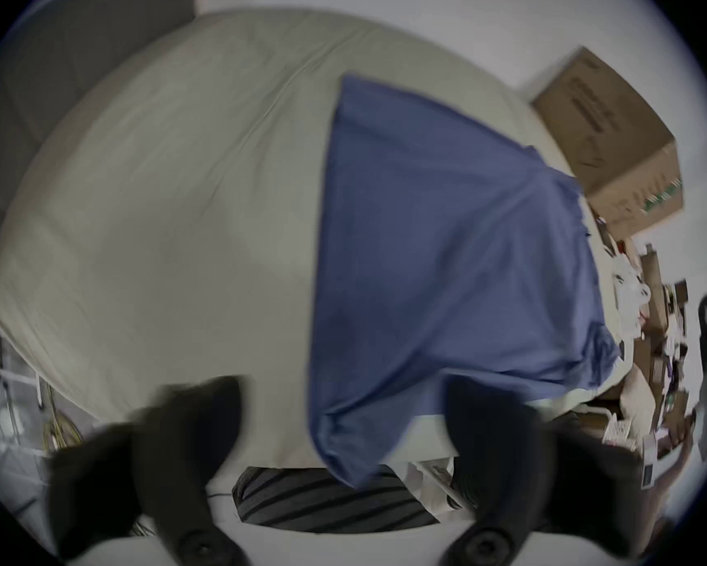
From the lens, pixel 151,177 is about 16 cm away.
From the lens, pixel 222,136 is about 20 cm away.
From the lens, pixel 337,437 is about 16 cm away.
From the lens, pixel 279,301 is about 17 cm away.
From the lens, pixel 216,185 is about 18 cm away.
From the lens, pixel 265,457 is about 15 cm away.
